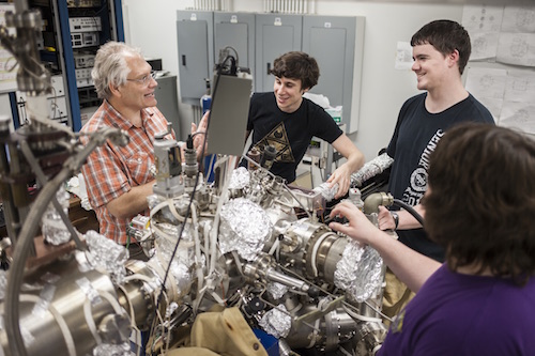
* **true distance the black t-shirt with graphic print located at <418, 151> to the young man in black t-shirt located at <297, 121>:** 0.6 m
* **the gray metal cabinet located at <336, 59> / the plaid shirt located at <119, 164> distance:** 2.2 m
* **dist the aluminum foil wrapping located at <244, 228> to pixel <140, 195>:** 0.6 m
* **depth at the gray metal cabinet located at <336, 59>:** 4.3 m
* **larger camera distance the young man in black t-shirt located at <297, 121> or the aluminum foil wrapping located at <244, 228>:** the young man in black t-shirt
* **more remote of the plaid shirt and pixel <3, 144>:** the plaid shirt
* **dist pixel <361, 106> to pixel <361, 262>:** 2.7 m
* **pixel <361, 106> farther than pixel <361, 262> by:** 2.6 m
